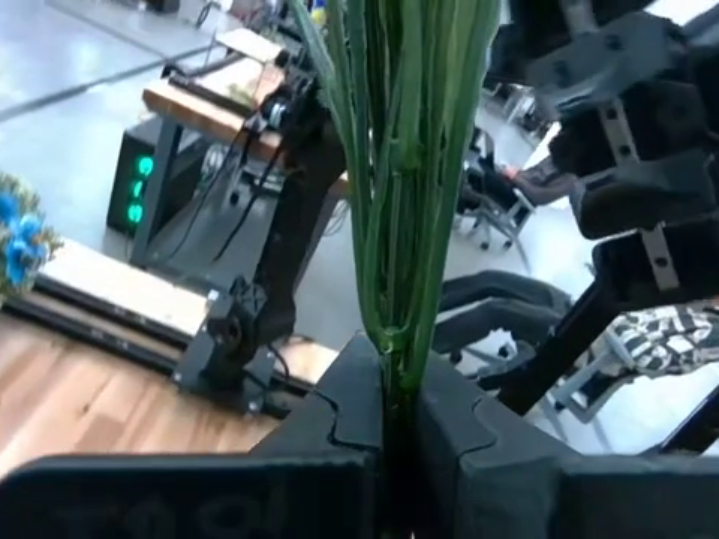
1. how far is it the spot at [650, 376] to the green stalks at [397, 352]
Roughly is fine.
Around 2.1 meters, point to point.
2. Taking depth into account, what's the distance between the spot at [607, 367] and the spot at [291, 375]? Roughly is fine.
It's about 1.7 meters.
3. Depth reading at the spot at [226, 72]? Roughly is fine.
Roughly 1.9 meters.
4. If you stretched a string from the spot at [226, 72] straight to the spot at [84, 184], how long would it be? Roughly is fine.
Looks like 1.0 meters.
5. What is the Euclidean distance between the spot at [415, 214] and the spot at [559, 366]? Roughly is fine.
My estimate is 0.6 meters.
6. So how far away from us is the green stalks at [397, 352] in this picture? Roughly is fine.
Approximately 0.1 meters.
